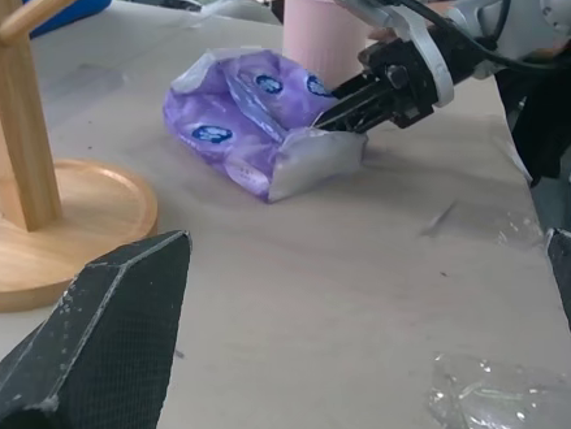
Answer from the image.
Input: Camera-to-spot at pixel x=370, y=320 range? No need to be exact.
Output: 240 millimetres
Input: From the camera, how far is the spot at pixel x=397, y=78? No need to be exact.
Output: 328 millimetres
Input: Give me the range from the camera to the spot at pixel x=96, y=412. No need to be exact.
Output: 64 millimetres
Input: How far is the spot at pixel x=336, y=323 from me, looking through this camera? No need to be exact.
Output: 237 millimetres
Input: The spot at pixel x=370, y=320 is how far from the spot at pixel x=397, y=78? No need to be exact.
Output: 167 millimetres
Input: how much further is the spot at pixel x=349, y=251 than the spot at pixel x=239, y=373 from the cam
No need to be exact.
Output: 75 millimetres
